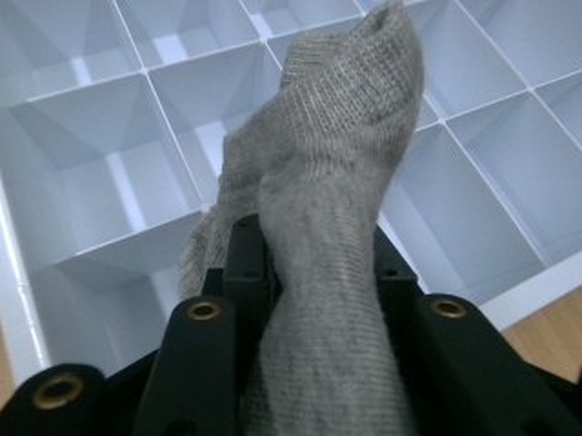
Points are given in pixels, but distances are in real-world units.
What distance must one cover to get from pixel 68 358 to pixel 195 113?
0.142m

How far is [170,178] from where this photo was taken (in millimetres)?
211

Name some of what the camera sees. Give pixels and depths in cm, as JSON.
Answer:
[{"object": "grey sock", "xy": [330, 182], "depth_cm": 8.1}]

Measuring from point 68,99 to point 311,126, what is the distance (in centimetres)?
13.2

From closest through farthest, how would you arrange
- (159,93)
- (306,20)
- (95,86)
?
1. (95,86)
2. (159,93)
3. (306,20)

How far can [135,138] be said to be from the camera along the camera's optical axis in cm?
20.9

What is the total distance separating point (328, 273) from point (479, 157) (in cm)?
21.8

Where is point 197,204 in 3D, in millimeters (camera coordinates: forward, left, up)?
(166, 40, 6)

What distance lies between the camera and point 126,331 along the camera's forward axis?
17.8 centimetres

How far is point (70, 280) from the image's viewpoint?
0.146m

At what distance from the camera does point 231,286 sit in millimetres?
75

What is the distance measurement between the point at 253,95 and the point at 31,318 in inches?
6.36

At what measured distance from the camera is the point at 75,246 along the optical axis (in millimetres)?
182

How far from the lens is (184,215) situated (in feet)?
0.482

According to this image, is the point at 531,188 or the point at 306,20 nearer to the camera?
the point at 531,188

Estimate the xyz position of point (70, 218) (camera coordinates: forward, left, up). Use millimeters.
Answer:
(190, 110, 0)

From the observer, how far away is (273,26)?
0.267 meters

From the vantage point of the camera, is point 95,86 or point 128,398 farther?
point 95,86
